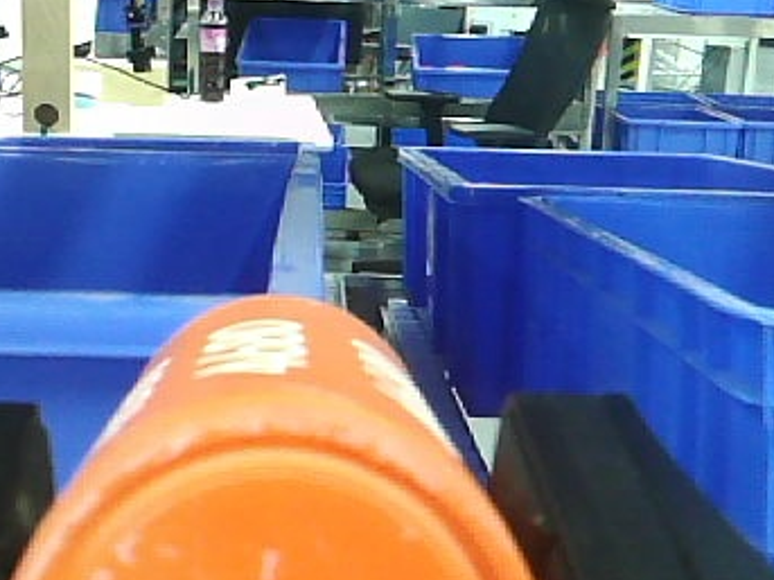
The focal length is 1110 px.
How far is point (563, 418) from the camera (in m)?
0.106
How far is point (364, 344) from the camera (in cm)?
14.0
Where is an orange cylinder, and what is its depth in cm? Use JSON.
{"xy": [269, 565], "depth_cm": 8.5}
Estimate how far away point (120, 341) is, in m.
0.306
